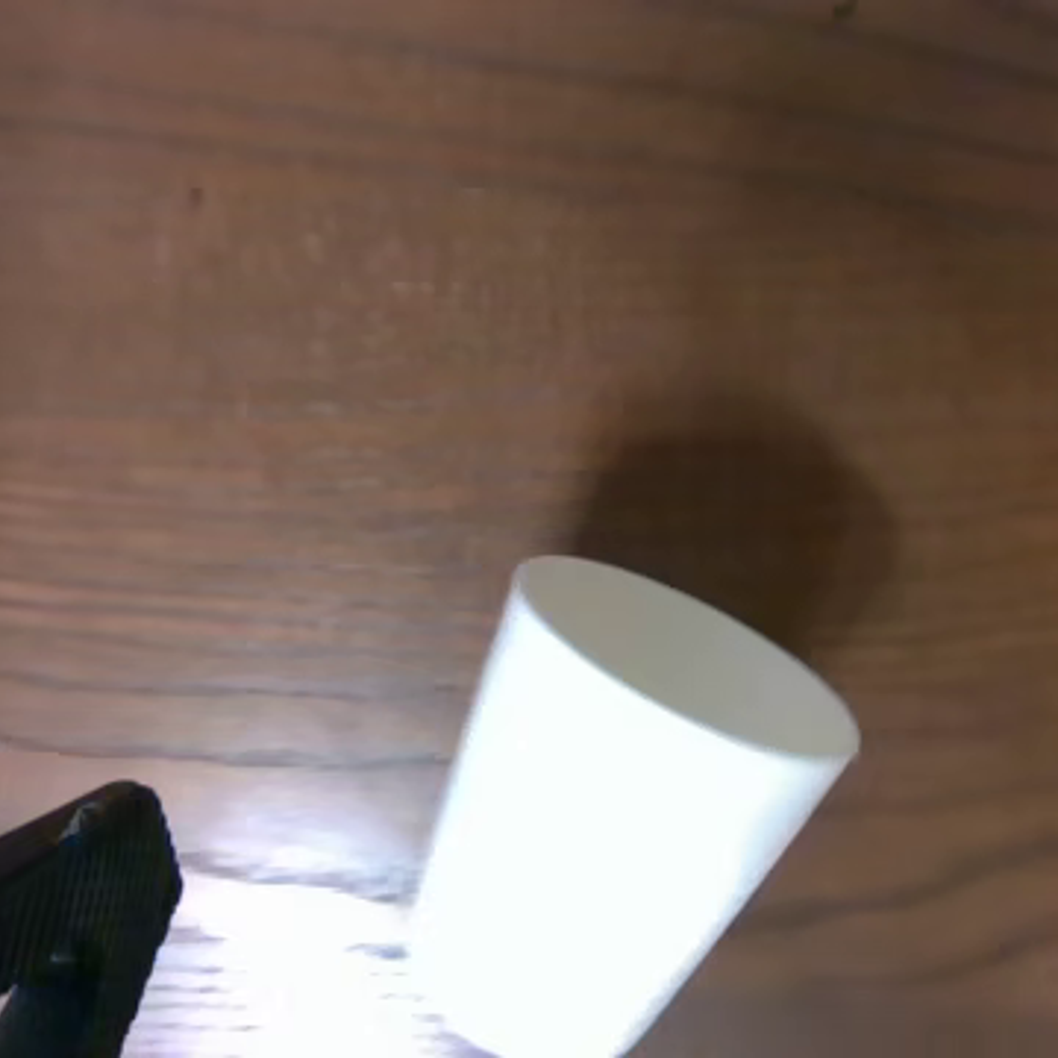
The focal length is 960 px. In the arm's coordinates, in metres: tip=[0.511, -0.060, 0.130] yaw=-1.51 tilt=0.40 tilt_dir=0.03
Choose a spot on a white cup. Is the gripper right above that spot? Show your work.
White cup: pixel (659, 745)
Going straight down, the gripper lands at: (610, 738)
Offset right in the picture ~ 0.008 m
Offset up in the picture ~ 0.000 m
Picture right, in the arm's axes = (cos(yaw), sin(yaw)) = (cos(-1.51), sin(-1.51)) = (0.061, -0.998)
Picture up, in the arm's axes = (-sin(yaw), cos(yaw)) = (0.998, 0.061)
Move = offset right * picture right + offset up * picture up = 0.008 * (0.061, -0.998) + 0.000 * (0.998, 0.061) = (0.000, -0.008) m
New position = tip + move = (0.511, -0.060) + (0.000, -0.008) = (0.511, -0.068) m
Length of the move = sqrt(0.000**2 + (-0.008)**2) = 0.008 m
Lined up (within 0.02 m)? 0.008 < 0.02, so yes
